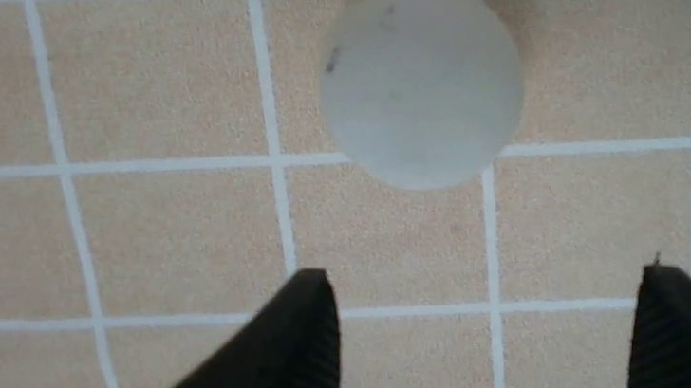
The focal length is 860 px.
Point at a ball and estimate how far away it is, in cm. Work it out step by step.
Location: (421, 84)
Endpoints: (319, 85), (523, 85)
Size in the image = 523 - 319 = 204 px
True size ≈ 3.9 cm
Depth = focal length · true size / size in the image = 860 · 3.9 / 204 = 16.4 cm
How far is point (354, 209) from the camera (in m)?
0.20
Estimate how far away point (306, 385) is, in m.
0.10
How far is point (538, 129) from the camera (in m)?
0.19
